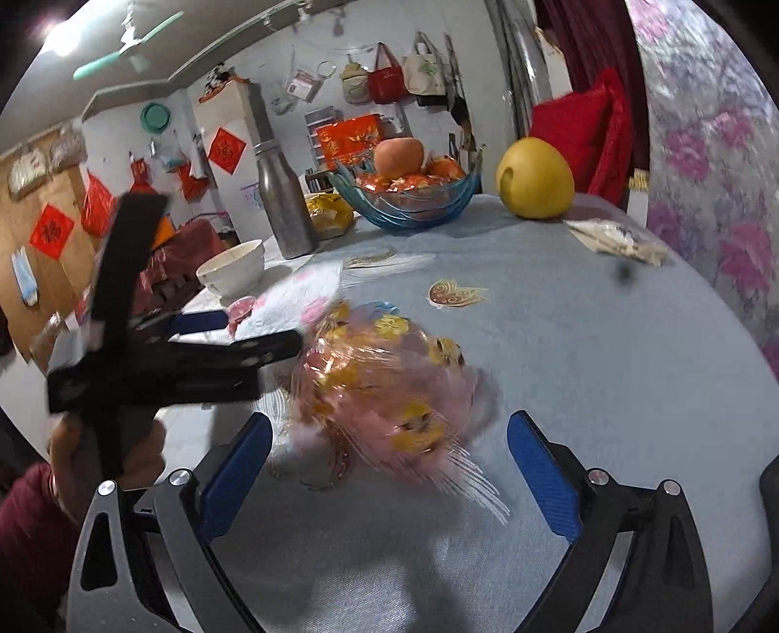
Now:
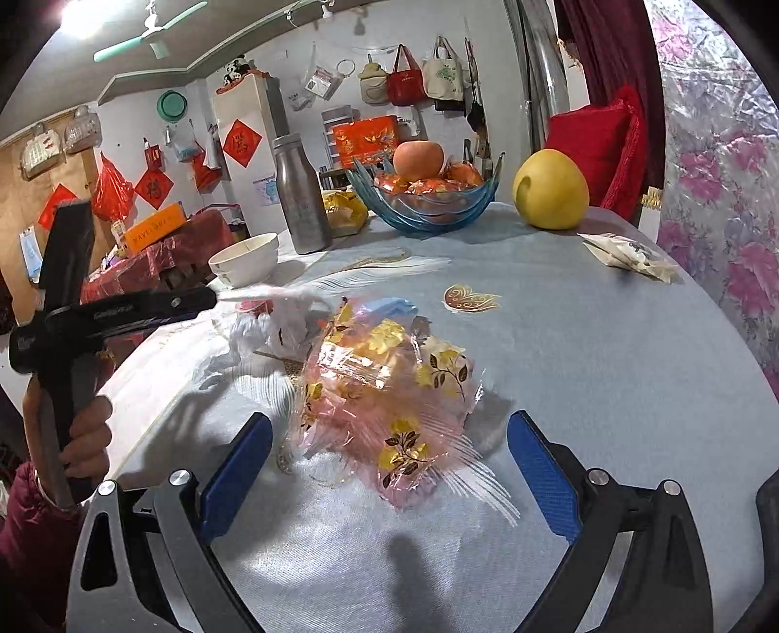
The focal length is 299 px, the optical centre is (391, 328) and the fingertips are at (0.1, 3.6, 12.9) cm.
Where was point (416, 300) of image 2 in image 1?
[400, 299]
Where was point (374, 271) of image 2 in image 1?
[360, 272]
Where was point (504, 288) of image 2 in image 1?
[490, 280]
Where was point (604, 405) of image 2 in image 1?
[597, 395]
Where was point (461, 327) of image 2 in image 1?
[447, 323]
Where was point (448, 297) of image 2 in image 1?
[433, 293]
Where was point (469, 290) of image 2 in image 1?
[453, 285]
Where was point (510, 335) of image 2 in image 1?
[496, 328]
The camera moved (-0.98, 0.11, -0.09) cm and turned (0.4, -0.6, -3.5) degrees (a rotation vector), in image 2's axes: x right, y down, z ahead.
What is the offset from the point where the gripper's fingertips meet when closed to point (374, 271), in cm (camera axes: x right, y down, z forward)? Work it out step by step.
Same point in image 1: (360, 272)
Lens distortion: small
Corrected for the turn = (360, 272) rotated by (-0.4, 0.6, 3.5) degrees = (367, 273)
Shift in x = 367 - 374 = -7 px, too small to triangulate
Depth by eye ~ 36.4 cm
Right of the camera = (x - centre x) * depth / focal length = (374 - 391) * 36.4 / 299 = -2.1 cm
Down from the camera = (y - centre y) * depth / focal length = (271 - 328) * 36.4 / 299 = -6.9 cm
From the fingertips = (right, down, depth) - fingertips = (-2.1, -6.9, 36.4) - (0.1, 3.6, 12.9) = (-2.2, -10.5, 23.5) cm
Between the fingers? no
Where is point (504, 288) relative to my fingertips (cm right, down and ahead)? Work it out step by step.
Same point in image 1: (490, 280)
Lens distortion: small
Corrected for the turn = (490, 280) rotated by (-0.4, 0.6, 3.5) degrees = (496, 288)
Shift in x = 496 - 504 = -8 px, too small to triangulate
Depth by eye ~ 28.8 cm
Right of the camera ~ 11.4 cm
Down from the camera ~ -4.1 cm
From the fingertips = (right, down, depth) - fingertips = (11.4, -4.1, 28.8) - (0.1, 3.6, 12.9) = (11.3, -7.7, 15.9) cm
Between the fingers? no
